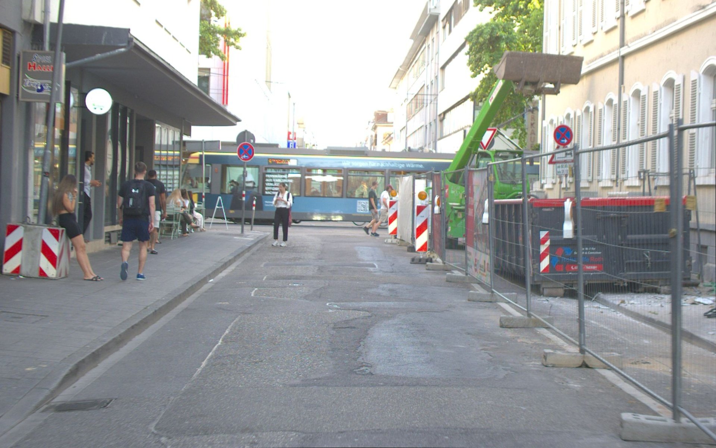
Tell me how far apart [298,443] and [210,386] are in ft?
8.20

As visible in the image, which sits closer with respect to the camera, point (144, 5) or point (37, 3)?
point (37, 3)

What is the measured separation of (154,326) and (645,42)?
17573 mm

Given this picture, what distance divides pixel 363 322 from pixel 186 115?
24010 mm

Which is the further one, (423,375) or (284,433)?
(423,375)

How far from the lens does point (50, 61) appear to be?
19.3 meters

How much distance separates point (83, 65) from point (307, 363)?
9.98m

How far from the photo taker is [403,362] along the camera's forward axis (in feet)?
38.1

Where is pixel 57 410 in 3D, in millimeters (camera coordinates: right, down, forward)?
(-2217, 1409, 9491)

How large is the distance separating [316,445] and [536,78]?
26730mm

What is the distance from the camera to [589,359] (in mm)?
11543

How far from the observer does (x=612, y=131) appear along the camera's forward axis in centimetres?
3254

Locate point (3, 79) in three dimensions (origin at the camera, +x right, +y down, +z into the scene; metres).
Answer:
(-5.03, -1.98, 18.25)

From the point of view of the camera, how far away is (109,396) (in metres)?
10.00

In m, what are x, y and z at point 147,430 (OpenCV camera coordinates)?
(-1.39, 1.39, 8.52)

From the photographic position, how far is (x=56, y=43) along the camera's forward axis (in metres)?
19.9

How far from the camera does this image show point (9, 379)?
10.1 m

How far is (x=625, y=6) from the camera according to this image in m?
32.3

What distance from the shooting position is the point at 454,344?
12982 millimetres

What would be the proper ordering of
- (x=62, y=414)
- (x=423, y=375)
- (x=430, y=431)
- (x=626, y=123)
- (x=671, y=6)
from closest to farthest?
(x=430, y=431), (x=62, y=414), (x=423, y=375), (x=671, y=6), (x=626, y=123)

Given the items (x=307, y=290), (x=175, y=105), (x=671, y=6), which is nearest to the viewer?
(x=307, y=290)

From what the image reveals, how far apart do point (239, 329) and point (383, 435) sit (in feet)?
20.5

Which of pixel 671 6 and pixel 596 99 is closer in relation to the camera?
pixel 671 6
